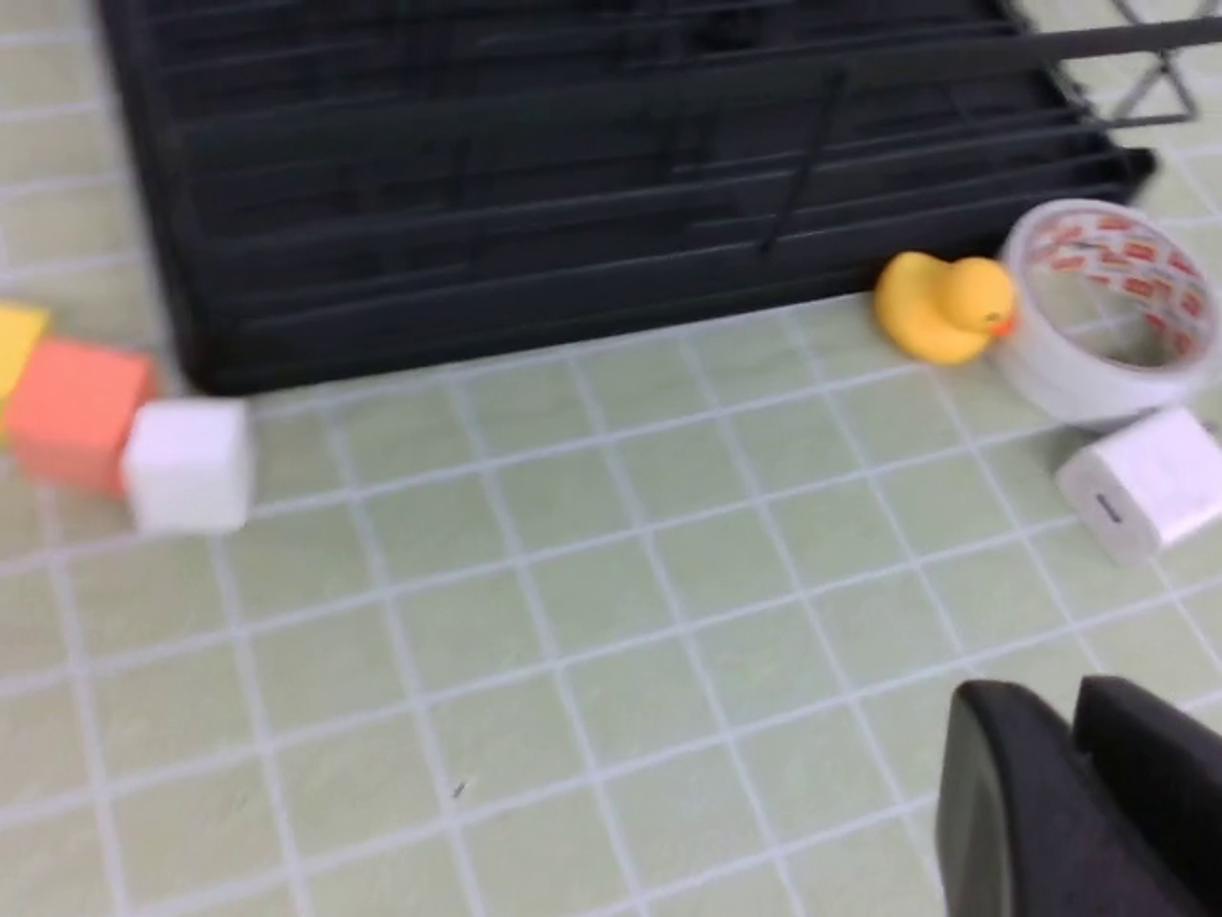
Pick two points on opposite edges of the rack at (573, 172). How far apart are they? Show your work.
True size ≈ 42.3 cm
Edge pixels: (144, 197), (1135, 197)
Size in pixels = 1135 - 144 = 991 px
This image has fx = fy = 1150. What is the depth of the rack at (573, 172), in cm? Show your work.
Depth = focal length * true size / size in pixels = 1150 * 42.3 / 991 = 49.1 cm
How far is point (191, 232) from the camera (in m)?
0.411
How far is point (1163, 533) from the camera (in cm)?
42.9
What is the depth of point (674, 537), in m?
0.423
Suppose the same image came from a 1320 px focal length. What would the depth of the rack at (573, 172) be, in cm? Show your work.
Depth = focal length * true size / size in pixels = 1320 * 42.3 / 991 = 56.3 cm
